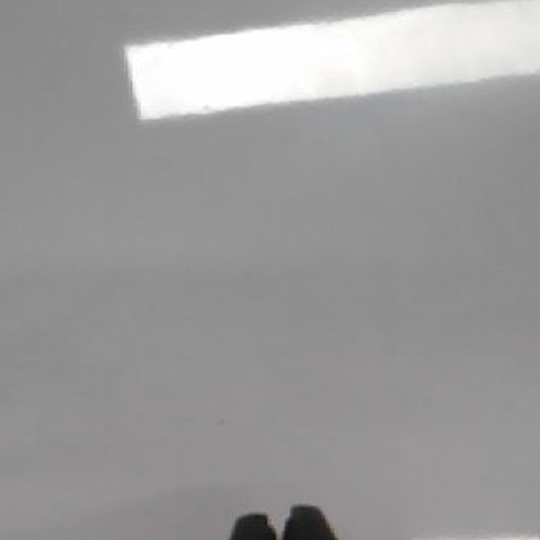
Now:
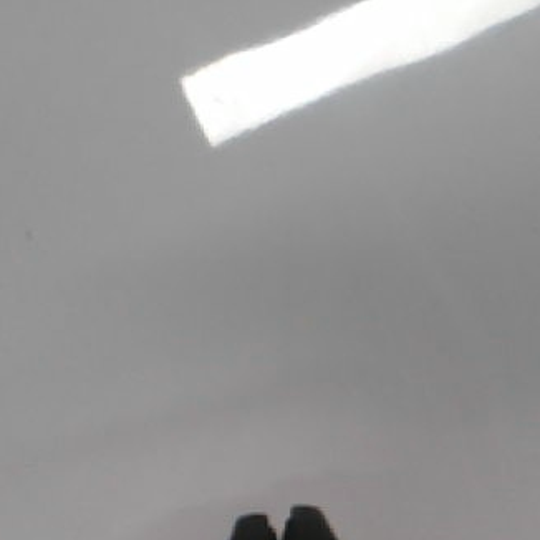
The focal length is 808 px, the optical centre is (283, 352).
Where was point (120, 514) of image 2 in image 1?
[13, 312]
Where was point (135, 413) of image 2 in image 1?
[52, 217]
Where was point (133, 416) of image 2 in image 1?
[50, 220]
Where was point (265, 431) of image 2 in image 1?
[181, 264]
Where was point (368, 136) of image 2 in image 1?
[346, 8]
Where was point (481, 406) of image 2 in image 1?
[390, 286]
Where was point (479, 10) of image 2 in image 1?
out of view
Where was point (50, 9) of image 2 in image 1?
out of view
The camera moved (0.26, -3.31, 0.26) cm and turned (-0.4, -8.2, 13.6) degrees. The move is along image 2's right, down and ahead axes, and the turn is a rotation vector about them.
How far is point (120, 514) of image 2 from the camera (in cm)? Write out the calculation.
In image 1: (13, 312)
Lens distortion: small
With the camera's turn undone = (13, 312) rotated by (0.4, 8.2, -13.6) degrees = (133, 357)
Disparity in y = 357 - 514 = -157 px
Pixels from centre = 357 - 352 = 5 px
Depth = (focal length * move down - pixels from centre * move ahead) / disparity = (808 * (-3.31) - 5 * 0.26) / (-157) = (-2674.48 - 1.3) / (-157) = -2675.78 / (-157) = 17.0 cm
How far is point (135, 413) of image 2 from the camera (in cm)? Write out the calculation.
In image 1: (52, 217)
Lens distortion: small
With the camera's turn undone = (52, 217) rotated by (0.4, 8.2, -13.6) degrees = (147, 259)
Disparity in y = 259 - 413 = -154 px
Pixels from centre = 259 - 352 = -93 px
Depth = (focal length * move down - pixels from centre * move ahead) / disparity = (808 * (-3.31) - (-93) * 0.26) / (-154) = (-2674.48 - (-24.18)) / (-154) = -2650.3 / (-154) = 17.2 cm
